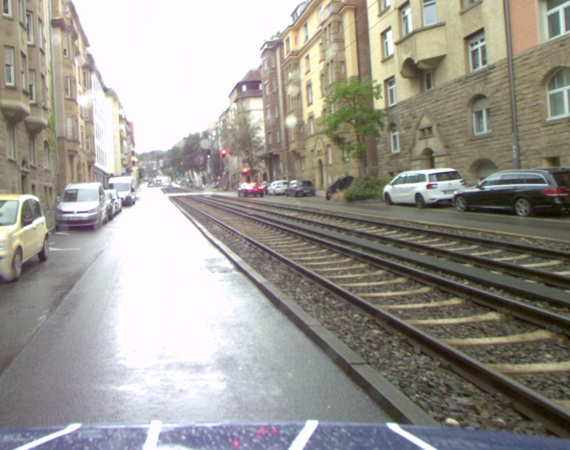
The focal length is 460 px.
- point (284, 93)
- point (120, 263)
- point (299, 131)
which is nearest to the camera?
point (120, 263)

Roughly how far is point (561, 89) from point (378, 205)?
8.63 m

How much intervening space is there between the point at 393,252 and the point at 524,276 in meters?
2.75

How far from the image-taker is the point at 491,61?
24912 millimetres

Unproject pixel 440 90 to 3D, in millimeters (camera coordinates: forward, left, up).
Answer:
(28829, -8108, 7645)

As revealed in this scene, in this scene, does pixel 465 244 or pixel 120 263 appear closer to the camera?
pixel 120 263

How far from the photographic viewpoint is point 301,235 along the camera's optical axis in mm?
14733

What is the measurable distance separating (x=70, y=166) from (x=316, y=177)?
25274 millimetres

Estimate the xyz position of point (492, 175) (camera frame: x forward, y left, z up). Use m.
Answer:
(26.59, -9.67, 2.58)

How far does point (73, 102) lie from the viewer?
33.3 metres

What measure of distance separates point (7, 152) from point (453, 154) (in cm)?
2325

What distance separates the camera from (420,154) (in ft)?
101

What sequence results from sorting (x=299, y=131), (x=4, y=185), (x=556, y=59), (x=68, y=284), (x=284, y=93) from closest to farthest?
1. (x=68, y=284)
2. (x=4, y=185)
3. (x=556, y=59)
4. (x=299, y=131)
5. (x=284, y=93)

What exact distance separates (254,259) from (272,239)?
155 inches

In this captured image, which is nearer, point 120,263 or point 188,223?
point 120,263

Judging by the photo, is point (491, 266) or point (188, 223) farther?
point (188, 223)

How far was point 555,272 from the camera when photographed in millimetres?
9241

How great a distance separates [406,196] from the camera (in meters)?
23.3

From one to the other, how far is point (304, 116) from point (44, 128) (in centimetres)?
3237

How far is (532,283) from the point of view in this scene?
7949 mm

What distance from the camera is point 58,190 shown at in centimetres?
3201

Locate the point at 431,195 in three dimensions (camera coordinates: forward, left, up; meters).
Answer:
(21.65, -5.63, 1.31)

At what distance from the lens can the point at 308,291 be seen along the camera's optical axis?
742cm
